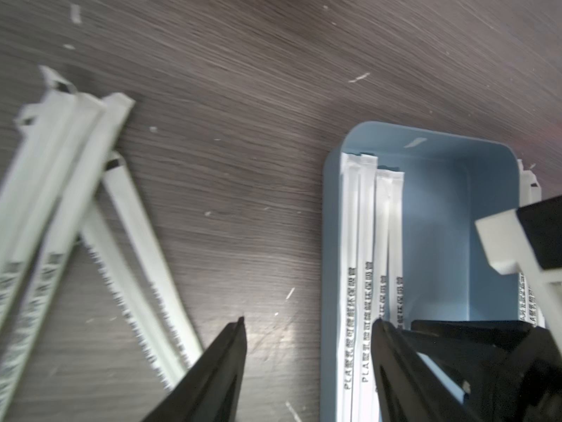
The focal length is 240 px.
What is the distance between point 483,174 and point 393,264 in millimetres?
128

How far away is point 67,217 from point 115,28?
0.105 metres

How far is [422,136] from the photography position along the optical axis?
16.7 cm

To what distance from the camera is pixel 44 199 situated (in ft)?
0.436

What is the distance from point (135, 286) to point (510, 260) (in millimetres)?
210

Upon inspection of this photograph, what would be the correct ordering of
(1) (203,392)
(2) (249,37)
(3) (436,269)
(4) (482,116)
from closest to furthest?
1. (1) (203,392)
2. (2) (249,37)
3. (3) (436,269)
4. (4) (482,116)

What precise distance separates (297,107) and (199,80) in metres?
0.070

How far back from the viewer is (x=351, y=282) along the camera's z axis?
0.182 meters

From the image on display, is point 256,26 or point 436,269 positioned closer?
point 256,26

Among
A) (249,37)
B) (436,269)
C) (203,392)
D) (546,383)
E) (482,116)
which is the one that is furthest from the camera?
(482,116)

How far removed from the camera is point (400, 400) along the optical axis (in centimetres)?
6.3

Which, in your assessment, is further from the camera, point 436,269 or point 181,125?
point 436,269

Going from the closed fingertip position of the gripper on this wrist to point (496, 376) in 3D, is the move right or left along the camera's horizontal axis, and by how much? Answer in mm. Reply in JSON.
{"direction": "right", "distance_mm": 95}

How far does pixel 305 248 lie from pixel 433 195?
0.136 meters

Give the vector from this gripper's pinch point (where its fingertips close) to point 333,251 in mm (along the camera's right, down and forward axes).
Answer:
(30, -21, 73)

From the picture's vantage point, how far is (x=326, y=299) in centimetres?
17.8

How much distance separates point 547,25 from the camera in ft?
0.888

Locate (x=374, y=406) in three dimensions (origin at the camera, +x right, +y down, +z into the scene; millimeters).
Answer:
(75, 146, 185)

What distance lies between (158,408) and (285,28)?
210mm

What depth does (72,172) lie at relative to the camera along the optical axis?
136 mm

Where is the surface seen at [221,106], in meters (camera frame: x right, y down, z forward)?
(-0.040, -0.067, 0.163)

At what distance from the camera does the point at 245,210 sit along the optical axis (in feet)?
0.554

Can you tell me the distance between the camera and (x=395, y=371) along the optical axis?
0.214 ft

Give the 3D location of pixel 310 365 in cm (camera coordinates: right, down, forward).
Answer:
(2.4, 11.3, 18.5)

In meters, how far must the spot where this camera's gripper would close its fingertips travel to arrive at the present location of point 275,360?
0.099

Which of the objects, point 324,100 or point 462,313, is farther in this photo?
point 462,313

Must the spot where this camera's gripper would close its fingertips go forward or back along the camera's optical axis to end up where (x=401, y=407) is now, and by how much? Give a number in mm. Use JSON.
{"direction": "back", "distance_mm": 34}
